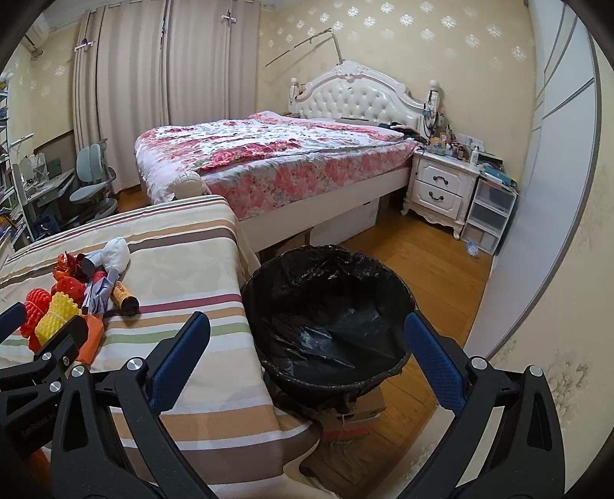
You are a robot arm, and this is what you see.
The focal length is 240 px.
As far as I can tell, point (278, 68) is 262.2 cm from the camera.
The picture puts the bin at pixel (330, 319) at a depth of 43.2 cm.
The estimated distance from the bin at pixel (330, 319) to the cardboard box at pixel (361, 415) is 25.2 cm.
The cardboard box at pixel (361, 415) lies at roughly 42.4 cm from the camera.
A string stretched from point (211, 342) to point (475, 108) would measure 226.9 cm.
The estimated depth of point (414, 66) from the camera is 154.0 cm.
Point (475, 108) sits 134.7 cm from the camera.
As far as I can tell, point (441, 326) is 92.9 cm from the camera.
